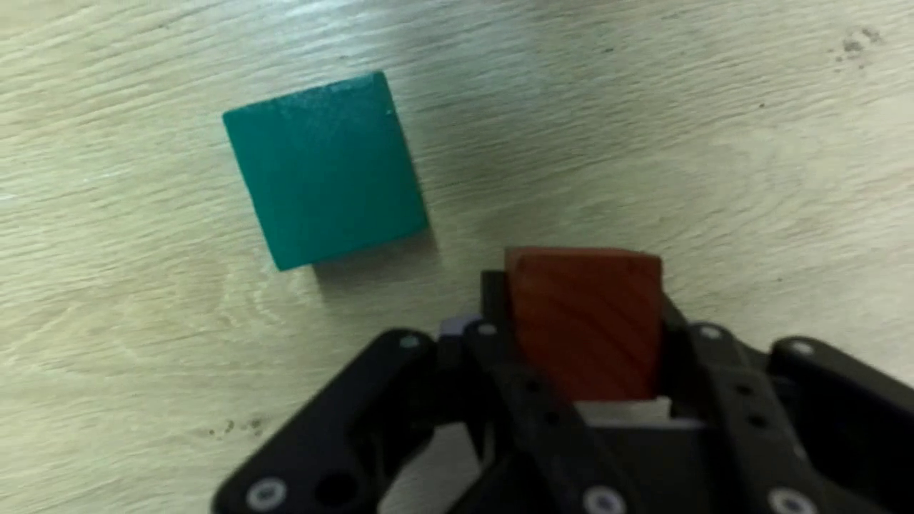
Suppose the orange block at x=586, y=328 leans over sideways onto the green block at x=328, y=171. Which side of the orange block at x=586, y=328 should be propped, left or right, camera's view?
Left
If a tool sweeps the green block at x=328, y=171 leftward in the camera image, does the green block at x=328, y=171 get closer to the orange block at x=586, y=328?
No
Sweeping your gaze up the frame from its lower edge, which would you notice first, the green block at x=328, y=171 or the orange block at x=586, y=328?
The orange block
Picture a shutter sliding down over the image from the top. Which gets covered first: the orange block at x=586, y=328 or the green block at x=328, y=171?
The green block
